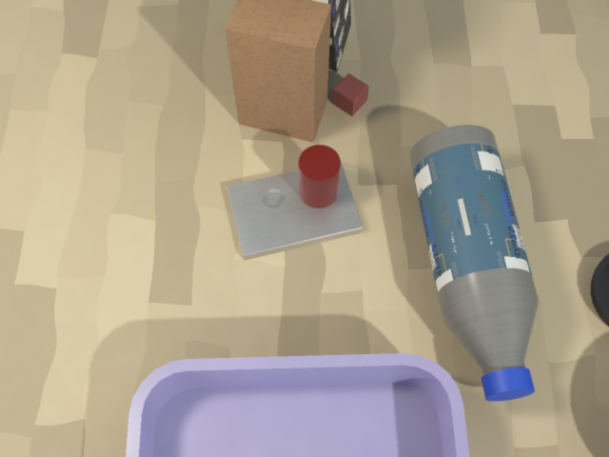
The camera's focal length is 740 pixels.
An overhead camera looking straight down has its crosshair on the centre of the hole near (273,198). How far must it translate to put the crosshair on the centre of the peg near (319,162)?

0.034 m

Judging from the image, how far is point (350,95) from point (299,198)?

0.092 m

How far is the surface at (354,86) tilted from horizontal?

0°

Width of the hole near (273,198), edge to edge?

0.016 m

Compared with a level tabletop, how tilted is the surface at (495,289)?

6°

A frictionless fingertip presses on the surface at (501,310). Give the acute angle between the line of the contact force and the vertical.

27°

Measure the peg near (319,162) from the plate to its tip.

0.040 m

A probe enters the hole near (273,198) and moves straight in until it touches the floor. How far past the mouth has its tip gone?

0.005 m

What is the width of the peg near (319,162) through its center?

0.029 m

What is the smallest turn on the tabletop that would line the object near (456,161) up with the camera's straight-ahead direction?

6°

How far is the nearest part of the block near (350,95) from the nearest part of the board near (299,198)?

0.045 m

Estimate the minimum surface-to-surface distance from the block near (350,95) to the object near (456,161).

0.065 m

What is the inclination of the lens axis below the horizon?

64°

